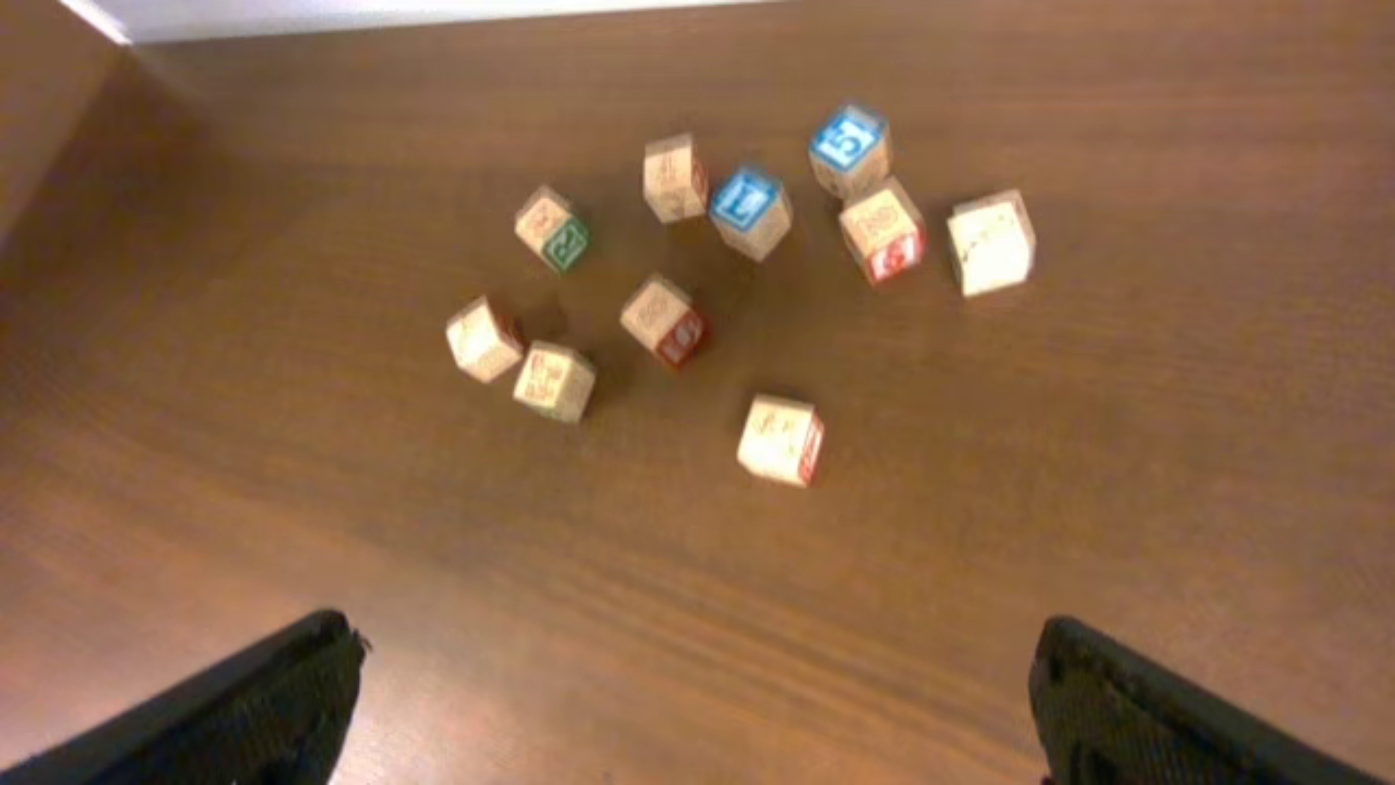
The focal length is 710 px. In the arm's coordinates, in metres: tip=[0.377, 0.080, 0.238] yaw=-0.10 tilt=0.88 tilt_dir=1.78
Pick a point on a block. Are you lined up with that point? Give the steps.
Block: at (781, 439)
Spot straight below the gripper: (884, 673)
Gap right in the picture ≈ -0.035 m
Gap up in the picture ≈ 0.103 m
Picture right, in the arm's axes = (cos(yaw), sin(yaw)) = (cos(-0.10), sin(-0.10)) = (0.995, -0.100)
Picture up, in the arm's axes = (-sin(yaw), cos(yaw)) = (0.100, 0.995)
Move = gap right × picture right + gap up × picture up = -0.035 × (0.995, -0.100) + 0.103 × (0.100, 0.995) = (-0.025, 0.106) m
New position = tip + move = (0.377, 0.080) + (-0.025, 0.106) = (0.352, 0.186) m
Distance to move = √((-0.025)² + 0.106²) = 0.109 m
Lined up (within 0.02 m)? 0.109 ≥ 0.02, so no
